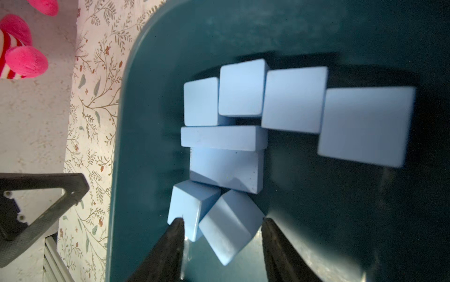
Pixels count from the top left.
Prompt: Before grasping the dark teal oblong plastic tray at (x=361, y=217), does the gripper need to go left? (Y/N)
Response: N.

